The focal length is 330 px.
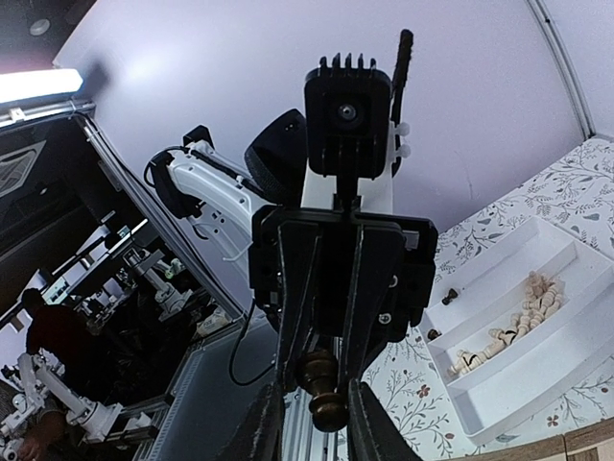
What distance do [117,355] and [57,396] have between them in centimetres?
268.1

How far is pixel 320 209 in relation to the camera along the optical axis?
17.6 cm

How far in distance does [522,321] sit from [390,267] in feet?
1.073

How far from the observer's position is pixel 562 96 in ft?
1.833

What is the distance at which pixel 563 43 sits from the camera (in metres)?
0.483

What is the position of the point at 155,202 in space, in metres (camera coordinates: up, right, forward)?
(0.065, -0.380, 0.754)

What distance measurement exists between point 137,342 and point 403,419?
363.2 centimetres

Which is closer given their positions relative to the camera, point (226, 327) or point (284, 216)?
point (284, 216)

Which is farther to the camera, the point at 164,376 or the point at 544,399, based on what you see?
the point at 164,376

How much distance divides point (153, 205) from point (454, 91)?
74.3cm

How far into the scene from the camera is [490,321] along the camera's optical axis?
39.1 centimetres

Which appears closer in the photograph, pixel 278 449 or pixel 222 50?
pixel 278 449

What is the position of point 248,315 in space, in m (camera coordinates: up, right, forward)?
(-0.228, -0.157, 0.830)

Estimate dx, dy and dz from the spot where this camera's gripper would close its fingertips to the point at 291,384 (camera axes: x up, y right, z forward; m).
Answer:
(-0.001, -0.007, 0.011)

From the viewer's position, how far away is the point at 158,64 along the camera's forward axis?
2.040ft

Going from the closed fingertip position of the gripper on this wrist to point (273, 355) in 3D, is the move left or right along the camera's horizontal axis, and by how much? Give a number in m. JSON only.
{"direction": "left", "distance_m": 0.075}

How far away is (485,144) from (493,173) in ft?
0.231

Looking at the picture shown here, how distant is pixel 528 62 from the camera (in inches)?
21.41

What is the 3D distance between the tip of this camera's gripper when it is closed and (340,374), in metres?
0.013

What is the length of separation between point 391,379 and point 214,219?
349 mm

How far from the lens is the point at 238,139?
680 mm

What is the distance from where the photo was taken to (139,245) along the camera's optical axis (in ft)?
2.887

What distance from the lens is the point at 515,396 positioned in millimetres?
282

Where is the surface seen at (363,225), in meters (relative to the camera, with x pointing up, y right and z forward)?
(0.002, 0.026, 0.153)

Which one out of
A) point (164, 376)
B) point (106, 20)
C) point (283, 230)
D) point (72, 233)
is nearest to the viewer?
point (283, 230)

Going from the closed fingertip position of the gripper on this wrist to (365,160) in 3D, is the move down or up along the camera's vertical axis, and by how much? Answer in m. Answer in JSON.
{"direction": "up", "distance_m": 0.081}

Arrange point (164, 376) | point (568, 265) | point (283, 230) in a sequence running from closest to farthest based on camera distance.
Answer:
point (283, 230), point (568, 265), point (164, 376)
